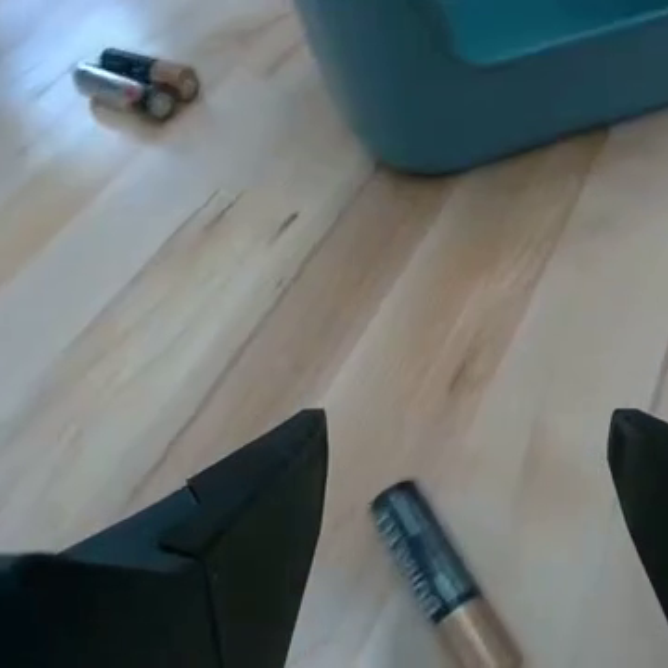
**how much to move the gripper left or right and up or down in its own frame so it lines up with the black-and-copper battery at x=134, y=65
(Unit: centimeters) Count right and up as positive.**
-13.4, 7.9

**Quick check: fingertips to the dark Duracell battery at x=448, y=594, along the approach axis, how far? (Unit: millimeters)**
10

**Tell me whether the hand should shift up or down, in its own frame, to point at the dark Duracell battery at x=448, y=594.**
down

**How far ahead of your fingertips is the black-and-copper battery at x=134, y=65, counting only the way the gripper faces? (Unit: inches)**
7.7

